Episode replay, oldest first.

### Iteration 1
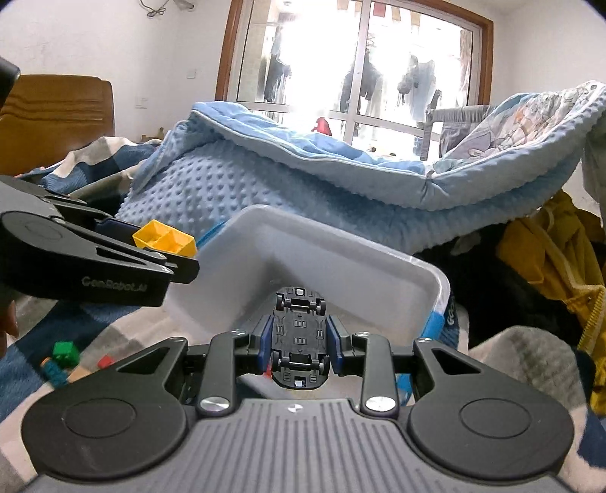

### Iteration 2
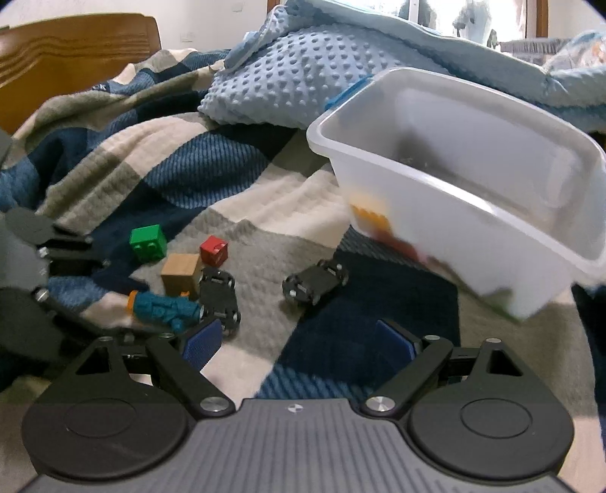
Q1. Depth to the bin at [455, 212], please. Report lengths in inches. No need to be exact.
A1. ~7 in

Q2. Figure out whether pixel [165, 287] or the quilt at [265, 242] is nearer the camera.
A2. pixel [165, 287]

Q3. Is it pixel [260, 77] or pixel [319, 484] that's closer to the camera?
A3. pixel [319, 484]

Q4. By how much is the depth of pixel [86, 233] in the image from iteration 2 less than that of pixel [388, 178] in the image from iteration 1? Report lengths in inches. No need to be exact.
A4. 3 in

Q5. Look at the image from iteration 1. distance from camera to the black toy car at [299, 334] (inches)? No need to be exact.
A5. ~5 in

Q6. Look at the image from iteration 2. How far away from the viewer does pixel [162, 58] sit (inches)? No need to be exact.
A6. ~23 in

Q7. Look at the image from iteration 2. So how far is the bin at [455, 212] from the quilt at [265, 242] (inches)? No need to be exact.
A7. ~7 in

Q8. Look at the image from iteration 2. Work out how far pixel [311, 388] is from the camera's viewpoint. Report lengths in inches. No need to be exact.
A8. ~7 in

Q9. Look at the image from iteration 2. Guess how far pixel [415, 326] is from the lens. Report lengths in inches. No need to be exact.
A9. ~8 in

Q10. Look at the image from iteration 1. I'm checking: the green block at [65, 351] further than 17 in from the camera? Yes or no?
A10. no

